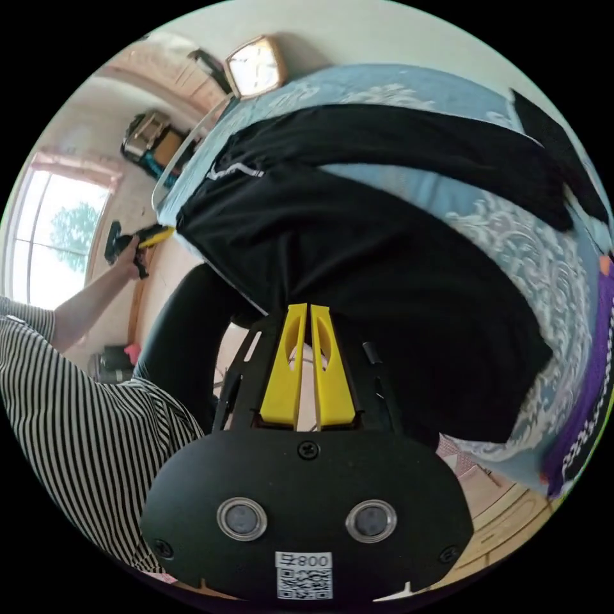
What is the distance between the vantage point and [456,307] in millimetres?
193

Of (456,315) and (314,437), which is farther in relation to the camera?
(456,315)

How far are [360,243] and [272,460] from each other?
265 millimetres

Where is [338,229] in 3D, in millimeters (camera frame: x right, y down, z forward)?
(46, -135, 269)

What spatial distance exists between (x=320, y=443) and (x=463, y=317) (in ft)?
0.814

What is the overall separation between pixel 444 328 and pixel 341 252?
18.0 cm

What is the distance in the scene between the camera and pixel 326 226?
0.276 meters

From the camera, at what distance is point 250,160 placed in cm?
39.3

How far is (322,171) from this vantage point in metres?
0.296

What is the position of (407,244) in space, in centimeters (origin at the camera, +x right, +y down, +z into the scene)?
(14.1, -9.9, 22.7)

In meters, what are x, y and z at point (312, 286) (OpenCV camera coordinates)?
(0.004, -0.042, 0.274)

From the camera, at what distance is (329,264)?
263mm

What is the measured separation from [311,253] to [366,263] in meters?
0.091

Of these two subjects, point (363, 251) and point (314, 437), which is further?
point (363, 251)

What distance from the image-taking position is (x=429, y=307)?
0.208 meters

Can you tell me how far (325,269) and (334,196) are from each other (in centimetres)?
13.6

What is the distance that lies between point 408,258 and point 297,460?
0.859 ft

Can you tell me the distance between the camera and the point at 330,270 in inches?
10.33

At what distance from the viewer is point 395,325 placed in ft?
0.729

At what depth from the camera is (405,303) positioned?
0.221m
